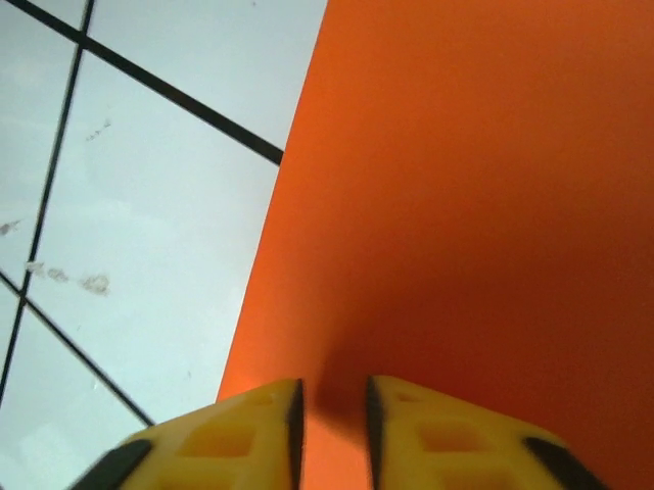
The depth of the paper @ <460, 204> is 3.2 inches.
In terms of distance to the camera, between pixel <89, 363> and pixel <616, 48> the larger belongs to pixel <89, 363>.
From the lens, pixel <319, 365> is about 3.9 inches away.
